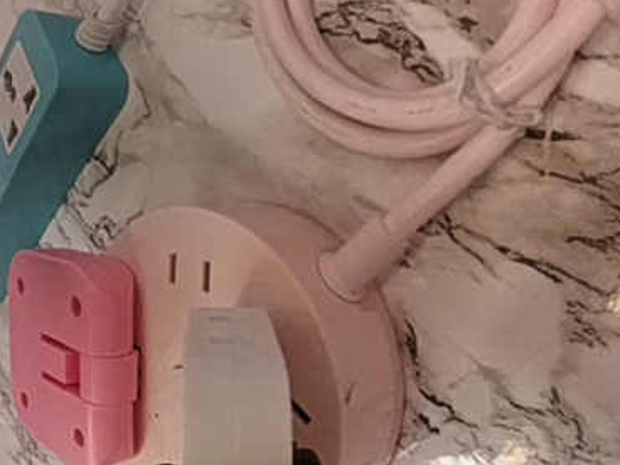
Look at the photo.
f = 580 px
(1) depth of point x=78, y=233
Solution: About 22.7 cm.
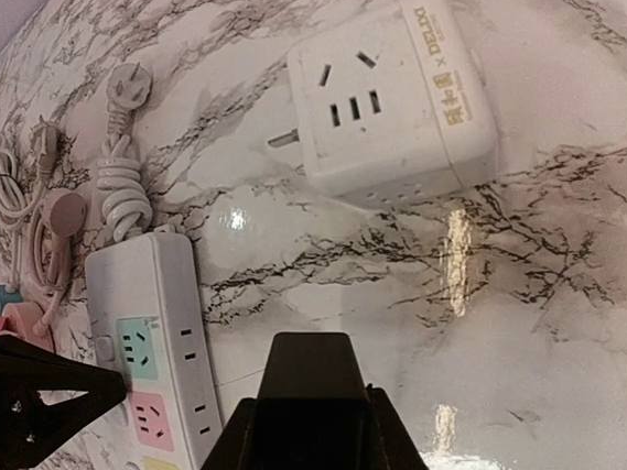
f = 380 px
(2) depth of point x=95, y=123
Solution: About 27.4 cm.
